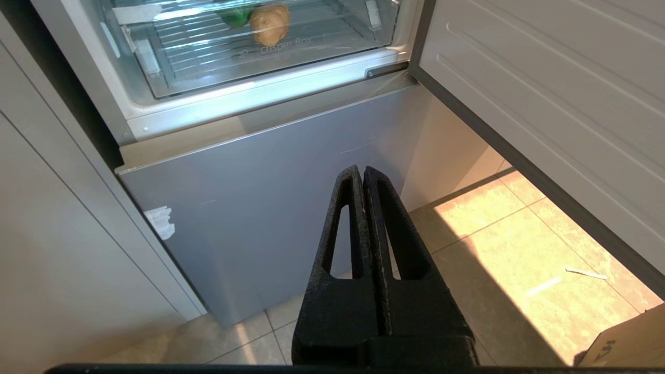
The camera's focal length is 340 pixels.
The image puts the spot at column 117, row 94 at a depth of 18.7 inches.
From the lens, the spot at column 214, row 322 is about 42.8 inches away.
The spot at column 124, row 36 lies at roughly 17.1 inches from the camera.
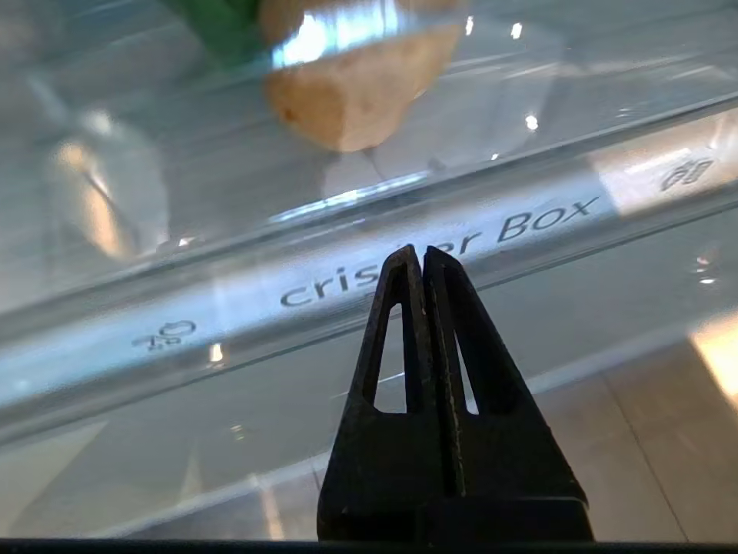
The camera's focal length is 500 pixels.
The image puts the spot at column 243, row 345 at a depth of 7.8 inches.
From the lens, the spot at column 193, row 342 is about 7.4 inches away.
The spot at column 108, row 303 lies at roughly 6.8 inches from the camera.
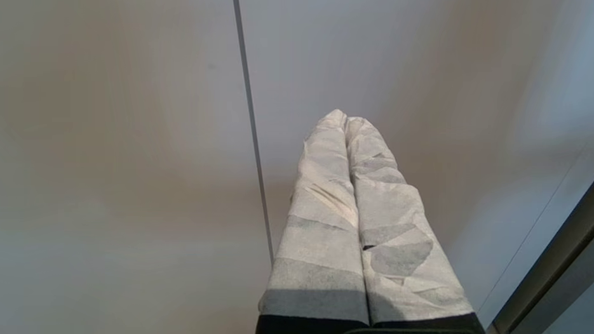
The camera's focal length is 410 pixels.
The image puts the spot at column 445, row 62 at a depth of 16.0 inches.
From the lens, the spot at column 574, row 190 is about 25.0 inches away.
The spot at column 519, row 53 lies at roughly 16.3 inches from the camera.
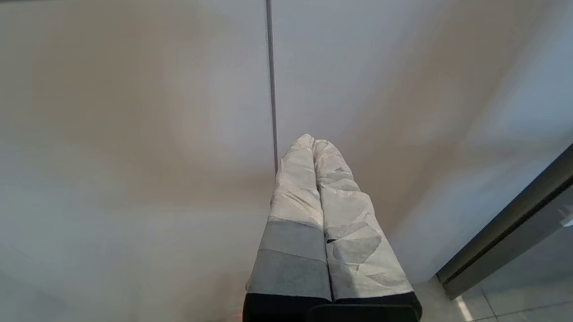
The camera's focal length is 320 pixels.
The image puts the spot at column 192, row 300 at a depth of 31.7 inches.
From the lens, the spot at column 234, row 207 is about 19.4 inches away.
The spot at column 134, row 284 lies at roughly 25.8 inches from the camera.
